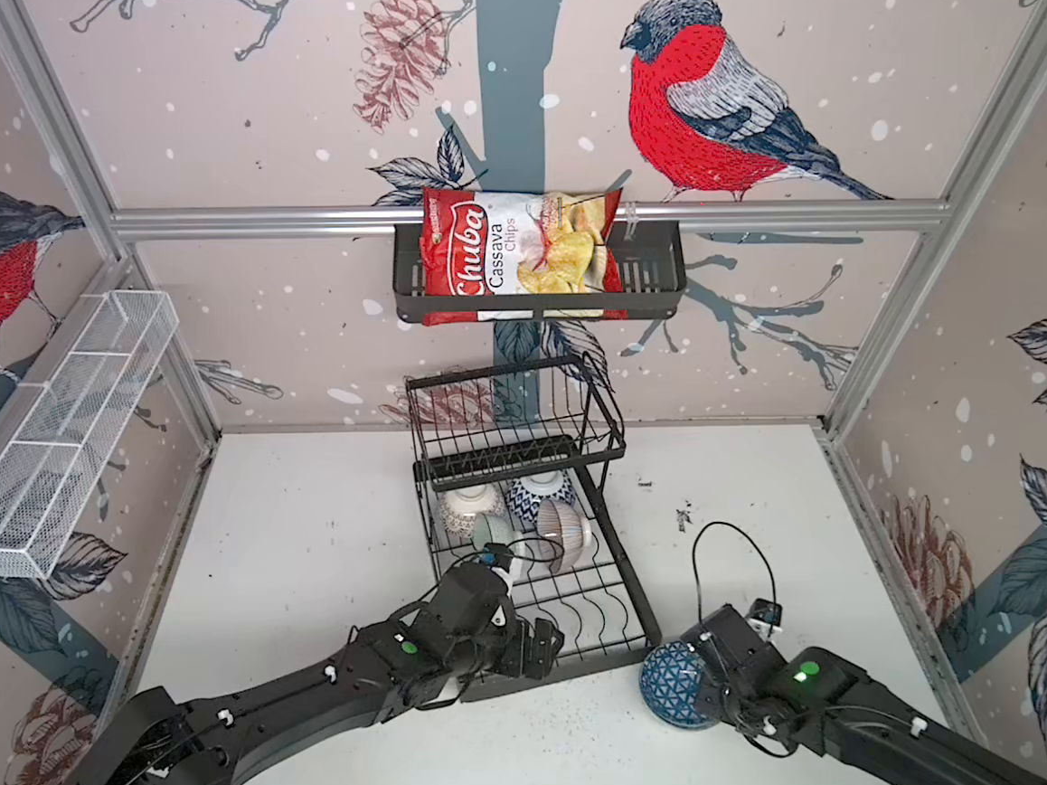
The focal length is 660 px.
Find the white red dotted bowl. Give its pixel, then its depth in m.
(478, 514), 1.032 m
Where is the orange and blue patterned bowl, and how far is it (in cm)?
(527, 496), 104.6 cm
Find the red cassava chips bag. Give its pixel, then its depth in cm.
(474, 243), 89.0 cm
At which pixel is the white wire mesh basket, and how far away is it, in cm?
(14, 517), 71.3 cm
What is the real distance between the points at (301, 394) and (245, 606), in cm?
42.1
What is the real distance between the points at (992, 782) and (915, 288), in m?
0.808
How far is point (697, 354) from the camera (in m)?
1.170
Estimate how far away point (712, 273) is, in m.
1.042
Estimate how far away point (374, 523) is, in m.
1.115
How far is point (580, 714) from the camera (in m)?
0.886
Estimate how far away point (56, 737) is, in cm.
84.7
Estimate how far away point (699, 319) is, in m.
1.110
